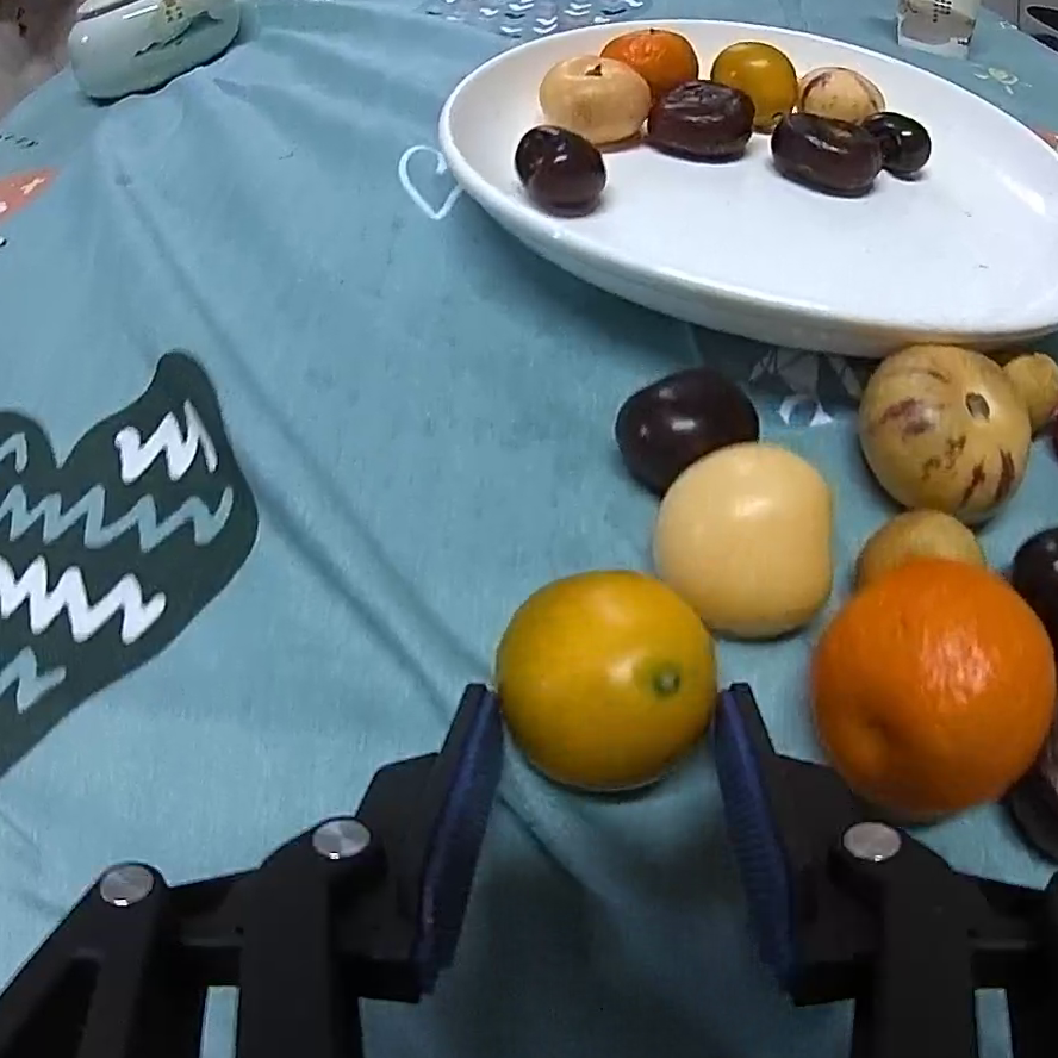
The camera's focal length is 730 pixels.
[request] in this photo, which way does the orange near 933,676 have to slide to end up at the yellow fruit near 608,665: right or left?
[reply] Left
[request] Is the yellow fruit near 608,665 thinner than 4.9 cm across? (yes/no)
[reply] Yes
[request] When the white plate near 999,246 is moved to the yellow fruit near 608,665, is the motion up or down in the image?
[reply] Down
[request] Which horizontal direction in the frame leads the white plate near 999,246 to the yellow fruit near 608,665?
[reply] Left
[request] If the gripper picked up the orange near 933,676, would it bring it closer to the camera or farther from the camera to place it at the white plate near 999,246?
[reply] Farther
